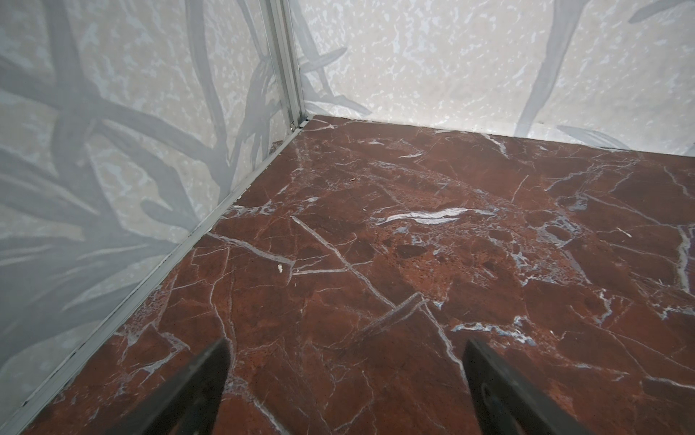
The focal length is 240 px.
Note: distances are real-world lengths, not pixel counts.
1. The spot at <608, 36> from the spot at <144, 64>, distance?
roughly 52.4 centimeters
2. The spot at <234, 399> from the spot at <81, 156>, distance?
roughly 23.1 centimeters
3. The spot at <499, 169> from the spot at <242, 320>, distance?
roughly 32.7 centimeters
4. How far does the spot at <234, 399> lie from the point of view of this shot?
roughly 15.8 centimeters
5. What's the front-to-back distance from the spot at <499, 169> to the spot at <245, 87>, relative to the camera?
roughly 6.0 centimeters
6. What distance separates the spot at <144, 64> from the camera?
roughly 24.2 centimeters
